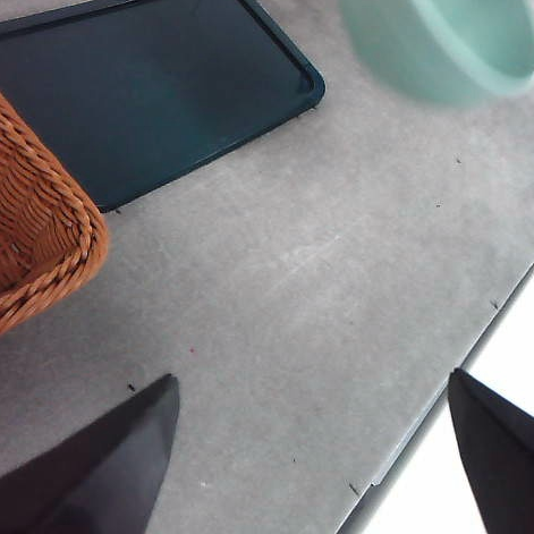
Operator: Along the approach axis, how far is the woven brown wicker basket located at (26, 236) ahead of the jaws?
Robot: 18.4 centimetres.
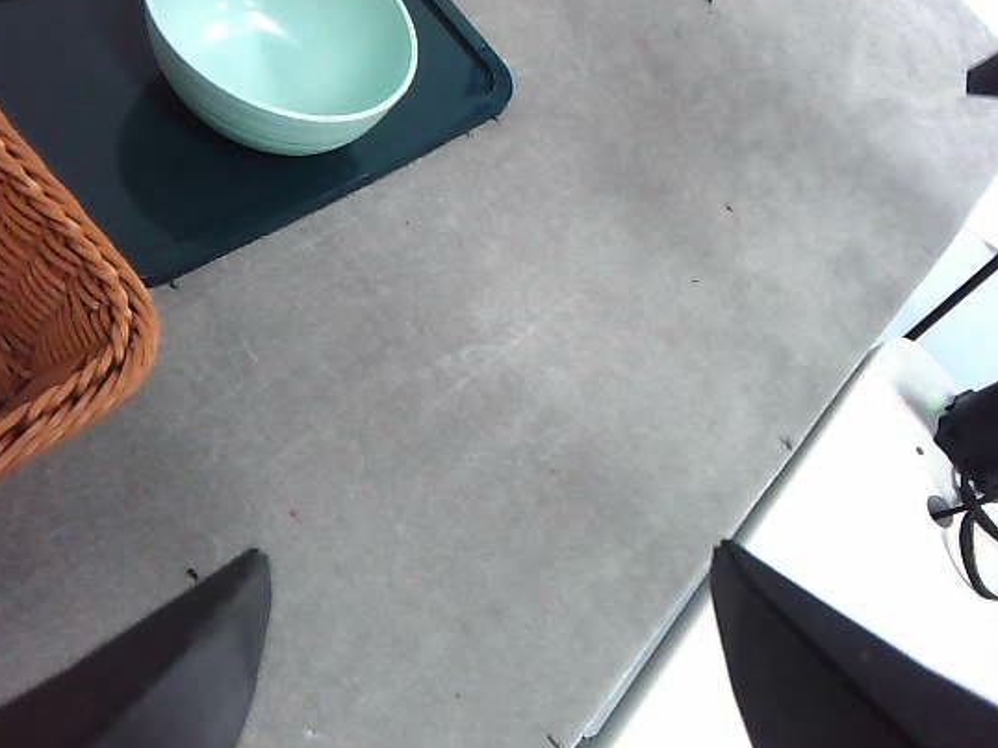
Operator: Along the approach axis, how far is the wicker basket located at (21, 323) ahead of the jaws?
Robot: 18.6 centimetres.
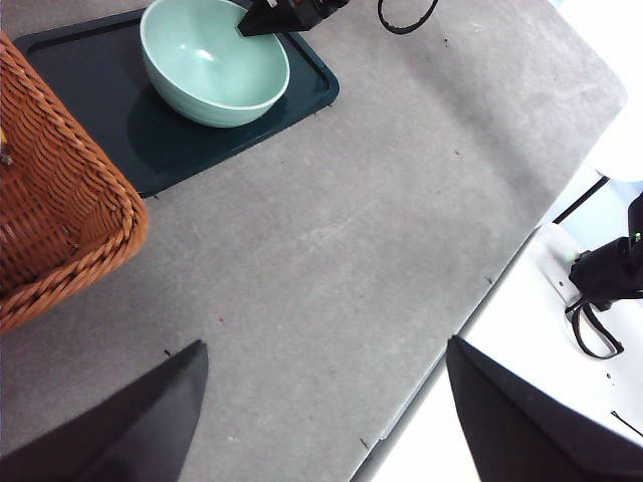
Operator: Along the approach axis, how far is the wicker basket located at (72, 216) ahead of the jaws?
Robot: 18.6 centimetres.
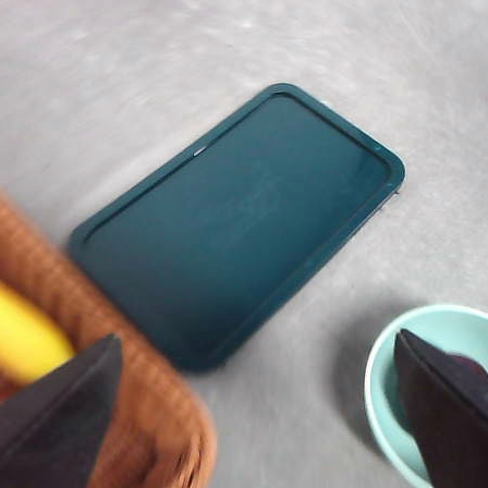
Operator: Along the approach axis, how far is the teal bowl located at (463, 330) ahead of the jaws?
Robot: 19.5 centimetres.
